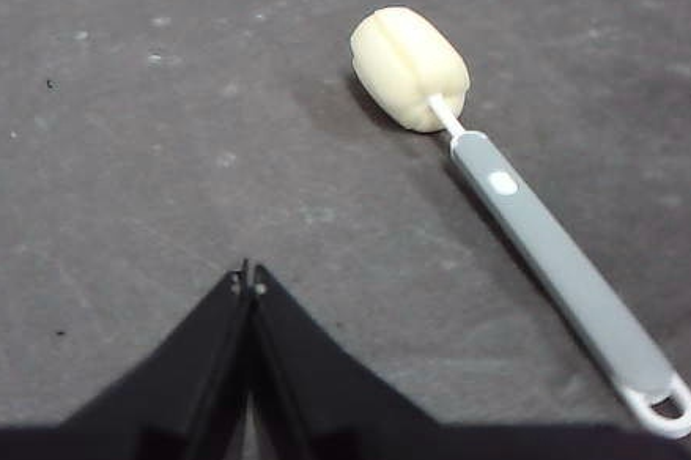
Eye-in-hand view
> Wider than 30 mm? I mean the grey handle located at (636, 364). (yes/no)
no
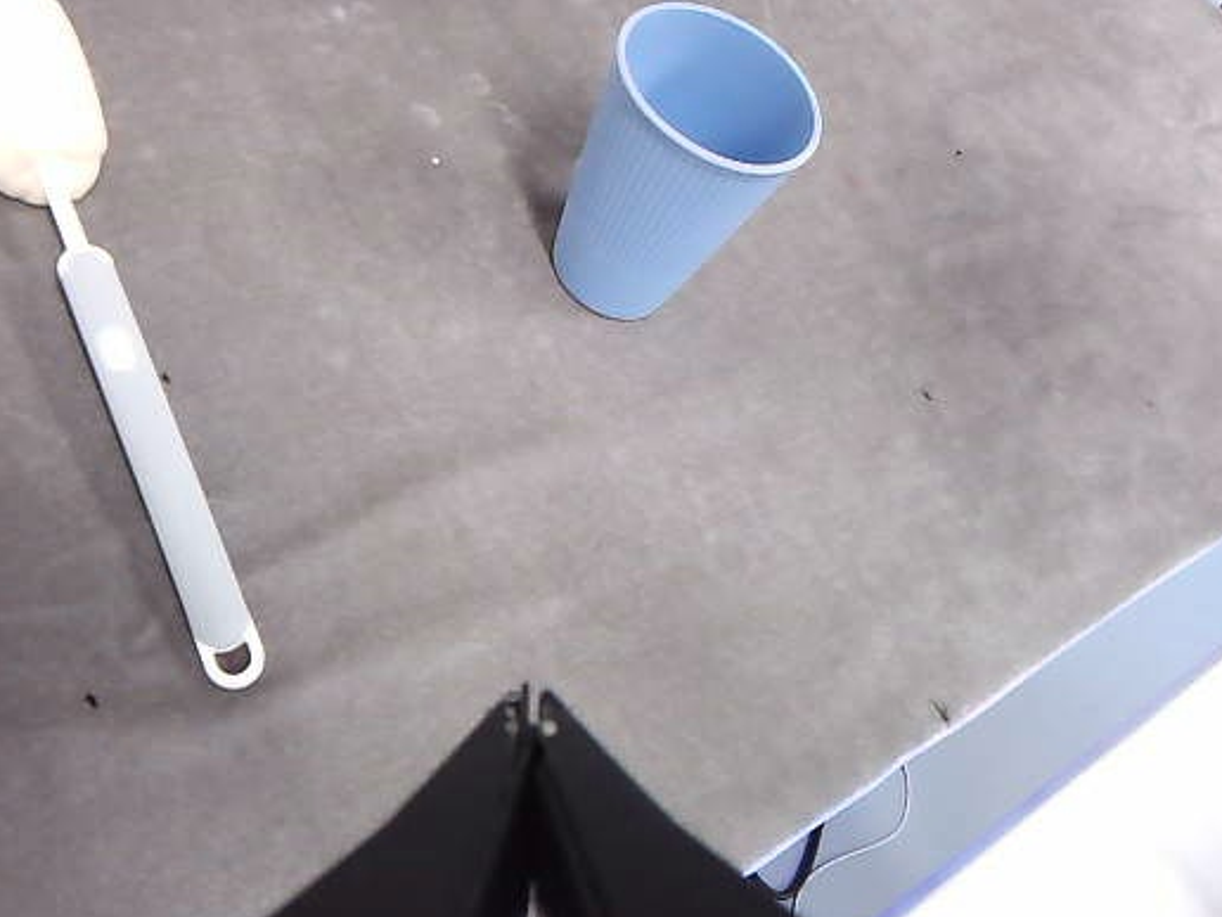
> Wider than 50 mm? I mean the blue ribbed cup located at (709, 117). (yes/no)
yes
